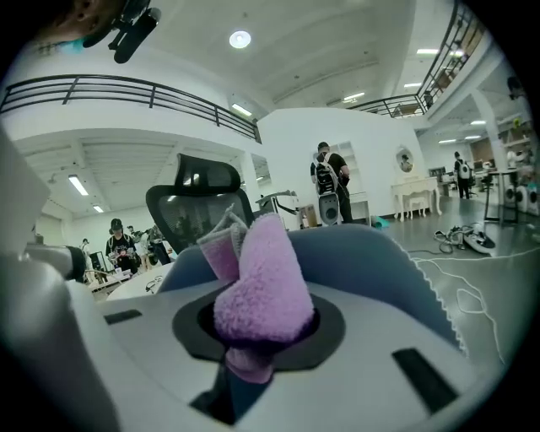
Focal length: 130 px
How far apart, point to point, are the spot at (317,128) and the spot at (221,119)?
Options: 1.04 meters | 1.52 meters | 2.21 meters
-> 2.21 meters
From the camera's point of view, is the spot at (221,119) or the spot at (280,132) farther away?
Options: the spot at (221,119) | the spot at (280,132)
-> the spot at (280,132)
Order the spot at (270,108) and the spot at (159,136) by distance to the camera: which is closest?
Options: the spot at (270,108) | the spot at (159,136)
-> the spot at (159,136)
